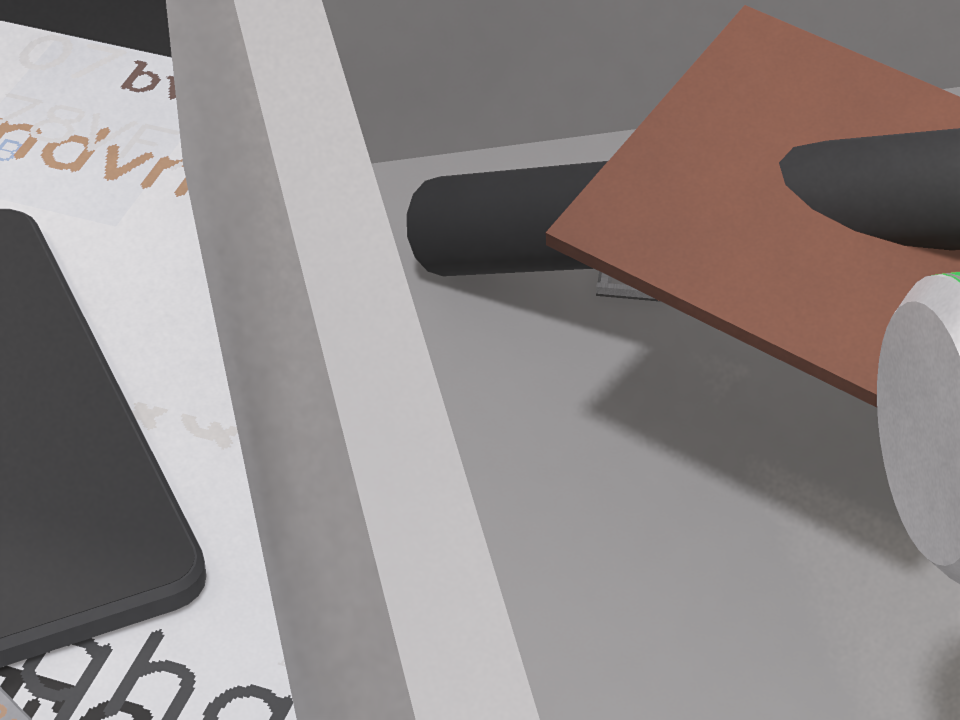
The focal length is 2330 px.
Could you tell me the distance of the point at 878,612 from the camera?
501 mm

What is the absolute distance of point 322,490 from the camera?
13.56 inches

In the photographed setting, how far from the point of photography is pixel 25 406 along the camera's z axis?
1.775 feet

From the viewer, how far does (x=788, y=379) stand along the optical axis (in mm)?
556

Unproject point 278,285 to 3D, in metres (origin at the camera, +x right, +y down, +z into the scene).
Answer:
(-0.032, -0.012, 0.370)

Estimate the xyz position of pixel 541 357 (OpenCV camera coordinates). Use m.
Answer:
(0.015, -0.001, 0.562)

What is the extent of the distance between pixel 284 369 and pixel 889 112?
0.181 m

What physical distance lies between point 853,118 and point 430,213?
113 millimetres

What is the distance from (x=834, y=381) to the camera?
465 millimetres

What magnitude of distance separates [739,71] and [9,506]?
0.188 meters

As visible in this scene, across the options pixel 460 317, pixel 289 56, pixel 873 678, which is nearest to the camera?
pixel 289 56

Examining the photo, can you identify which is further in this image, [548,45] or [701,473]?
[548,45]

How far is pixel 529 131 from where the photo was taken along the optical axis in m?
0.623

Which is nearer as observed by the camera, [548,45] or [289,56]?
[289,56]

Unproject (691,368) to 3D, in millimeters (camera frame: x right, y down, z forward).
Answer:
(51, 2, 559)

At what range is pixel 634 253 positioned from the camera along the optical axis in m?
0.485

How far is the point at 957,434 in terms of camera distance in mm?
380

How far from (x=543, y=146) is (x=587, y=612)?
16.6 centimetres

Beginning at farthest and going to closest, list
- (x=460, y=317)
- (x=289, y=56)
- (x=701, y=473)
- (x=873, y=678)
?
1. (x=460, y=317)
2. (x=701, y=473)
3. (x=873, y=678)
4. (x=289, y=56)

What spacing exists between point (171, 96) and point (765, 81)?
7.86 inches

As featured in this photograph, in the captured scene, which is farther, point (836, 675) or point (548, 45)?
point (548, 45)

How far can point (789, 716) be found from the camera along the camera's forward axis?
480 millimetres

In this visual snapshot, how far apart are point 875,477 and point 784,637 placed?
0.054m
